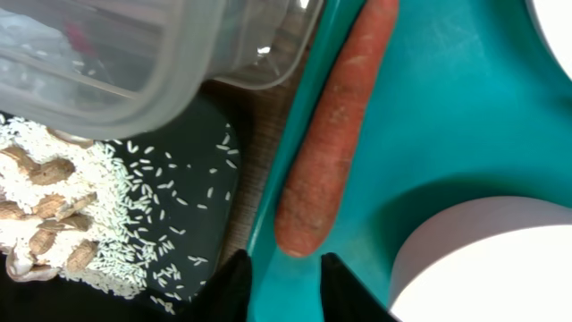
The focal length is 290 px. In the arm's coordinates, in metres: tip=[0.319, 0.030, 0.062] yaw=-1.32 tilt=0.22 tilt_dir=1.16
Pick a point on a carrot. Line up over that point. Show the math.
Carrot: pixel (313, 191)
Going straight down, the gripper lands at: (300, 210)
Error right in the picture: about 0.005 m
Error up in the picture: about 0.009 m
Picture right, in the arm's axes = (cos(yaw), sin(yaw)) = (cos(-1.32), sin(-1.32)) = (0.248, -0.969)
Picture up, in the arm's axes = (-sin(yaw), cos(yaw)) = (0.969, 0.248)
Move = error right * picture right + error up * picture up = 0.005 * (0.248, -0.969) + 0.009 * (0.969, 0.248) = (0.010, -0.003) m
Goal = tip + move = (0.319, 0.030) + (0.010, -0.003) = (0.329, 0.027) m
Length of the move = sqrt(0.010^2 + (-0.003)^2) = 0.010 m
Lined up already (within 0.02 m)? 0.010 < 0.02, so yes
